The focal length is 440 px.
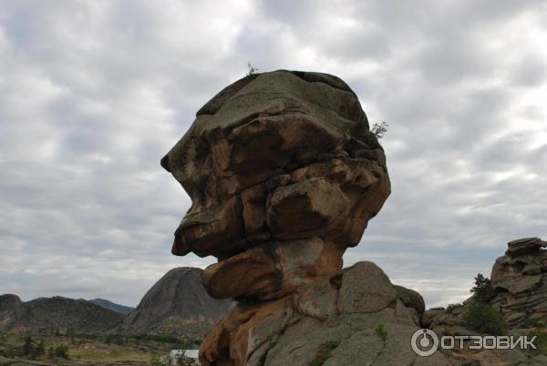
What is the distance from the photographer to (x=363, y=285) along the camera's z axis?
1873 cm

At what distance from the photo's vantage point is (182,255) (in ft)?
80.3

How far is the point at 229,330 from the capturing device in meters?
23.3

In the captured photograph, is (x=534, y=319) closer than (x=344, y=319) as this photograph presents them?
No

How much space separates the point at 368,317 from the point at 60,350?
185ft

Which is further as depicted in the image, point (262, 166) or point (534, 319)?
point (534, 319)

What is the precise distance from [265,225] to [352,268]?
474 cm

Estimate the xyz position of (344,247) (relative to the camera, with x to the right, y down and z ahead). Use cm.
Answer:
(390, 355, 2445)

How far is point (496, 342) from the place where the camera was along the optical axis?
64.8 feet

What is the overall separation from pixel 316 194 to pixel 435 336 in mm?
7792

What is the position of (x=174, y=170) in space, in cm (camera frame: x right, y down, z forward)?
(-548, -68, 2455)

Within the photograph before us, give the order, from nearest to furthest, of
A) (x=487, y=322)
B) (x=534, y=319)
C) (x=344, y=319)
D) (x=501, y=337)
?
1. (x=344, y=319)
2. (x=501, y=337)
3. (x=487, y=322)
4. (x=534, y=319)

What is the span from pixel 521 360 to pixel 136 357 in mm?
65063

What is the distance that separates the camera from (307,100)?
22266 mm

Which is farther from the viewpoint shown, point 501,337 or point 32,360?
point 32,360

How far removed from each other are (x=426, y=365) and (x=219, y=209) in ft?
42.6

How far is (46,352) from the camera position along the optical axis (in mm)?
61375

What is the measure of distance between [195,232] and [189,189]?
2822mm

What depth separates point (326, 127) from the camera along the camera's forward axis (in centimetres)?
2073

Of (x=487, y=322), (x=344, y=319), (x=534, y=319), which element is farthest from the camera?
(x=534, y=319)

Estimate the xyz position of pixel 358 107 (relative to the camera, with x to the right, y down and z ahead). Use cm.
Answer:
(474, -418, 2464)

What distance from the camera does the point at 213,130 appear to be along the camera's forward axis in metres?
20.9

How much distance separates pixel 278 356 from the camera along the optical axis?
54.5 ft
